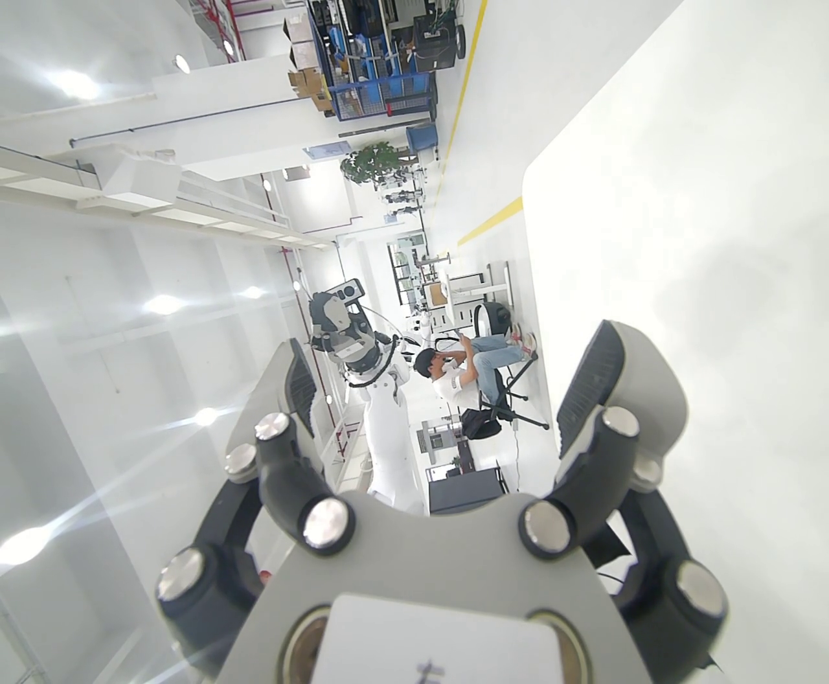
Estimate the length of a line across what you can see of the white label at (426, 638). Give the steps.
Actual size ~ 3.6 cm
Edge pixels: (323, 638), (556, 638)
Size in the image = 556 - 323 = 233 px
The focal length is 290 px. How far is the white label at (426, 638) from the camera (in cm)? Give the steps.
Distance = focal length * actual size / size in the image = 290 * 3.6 / 233 = 4.5 cm
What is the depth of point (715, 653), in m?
0.276
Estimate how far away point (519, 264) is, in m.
2.430
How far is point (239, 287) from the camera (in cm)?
537.0
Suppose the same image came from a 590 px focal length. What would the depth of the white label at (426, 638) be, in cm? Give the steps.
Distance = focal length * actual size / size in the image = 590 * 3.6 / 233 = 9.1 cm
